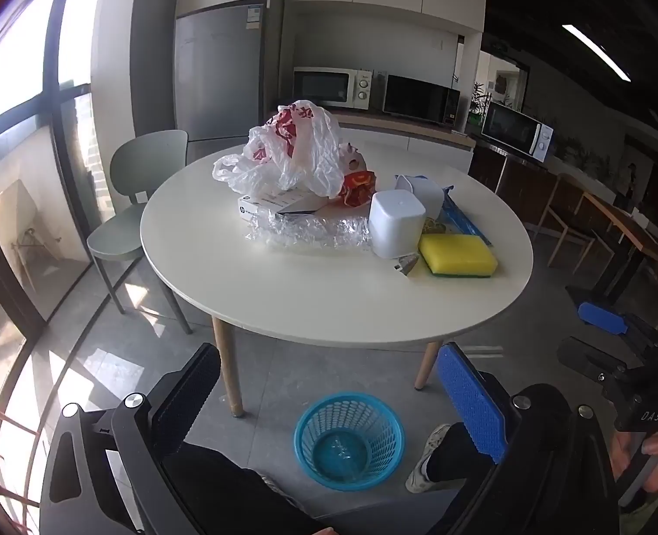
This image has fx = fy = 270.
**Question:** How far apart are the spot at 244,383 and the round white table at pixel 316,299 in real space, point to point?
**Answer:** Somewhere around 31.5 inches.

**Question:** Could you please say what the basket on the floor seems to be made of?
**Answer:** It seems to be made of blue plastic.

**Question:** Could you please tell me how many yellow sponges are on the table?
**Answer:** There is one yellow sponge on the table.

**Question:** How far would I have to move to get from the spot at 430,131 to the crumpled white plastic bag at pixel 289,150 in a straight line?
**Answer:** About 48.9 inches.

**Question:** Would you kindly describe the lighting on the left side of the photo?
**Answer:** Bright sunlight through the windows, partly overexposed.

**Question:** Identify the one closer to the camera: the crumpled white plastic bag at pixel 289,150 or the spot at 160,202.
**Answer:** The crumpled white plastic bag at pixel 289,150 is in front.

